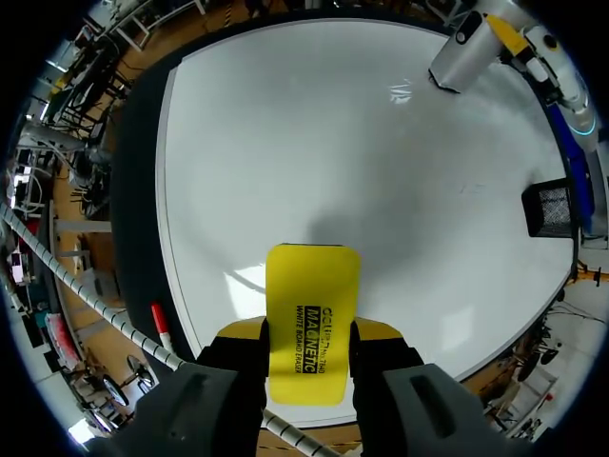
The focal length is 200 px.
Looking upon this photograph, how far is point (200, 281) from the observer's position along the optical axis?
0.182m

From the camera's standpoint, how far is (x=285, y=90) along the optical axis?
180 millimetres

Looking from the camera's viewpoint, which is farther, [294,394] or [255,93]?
[255,93]

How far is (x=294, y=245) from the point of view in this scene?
0.097 metres

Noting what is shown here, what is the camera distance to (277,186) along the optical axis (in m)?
0.179

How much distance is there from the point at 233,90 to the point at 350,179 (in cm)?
17.6

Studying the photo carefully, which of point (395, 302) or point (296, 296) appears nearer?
point (296, 296)

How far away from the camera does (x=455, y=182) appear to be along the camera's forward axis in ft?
0.567

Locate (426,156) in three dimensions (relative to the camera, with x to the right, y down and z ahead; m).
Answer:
(0.123, -0.080, 0.174)

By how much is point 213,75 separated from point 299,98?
0.448 ft

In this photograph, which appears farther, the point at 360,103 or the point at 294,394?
the point at 360,103

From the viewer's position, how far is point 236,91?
0.598ft

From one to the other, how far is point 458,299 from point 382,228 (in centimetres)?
12.9

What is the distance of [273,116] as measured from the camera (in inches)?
7.09

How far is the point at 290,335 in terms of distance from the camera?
3.61 inches

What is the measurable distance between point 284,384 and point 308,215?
135 millimetres

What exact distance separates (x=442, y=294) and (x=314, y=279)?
6.47 inches

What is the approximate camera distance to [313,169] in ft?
0.585

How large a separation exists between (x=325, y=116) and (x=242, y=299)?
0.200 m

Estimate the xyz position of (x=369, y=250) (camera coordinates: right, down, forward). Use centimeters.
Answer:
(5.4, 1.6, 17.6)

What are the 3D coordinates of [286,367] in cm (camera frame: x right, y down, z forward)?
(-1.2, 7.1, 8.9)
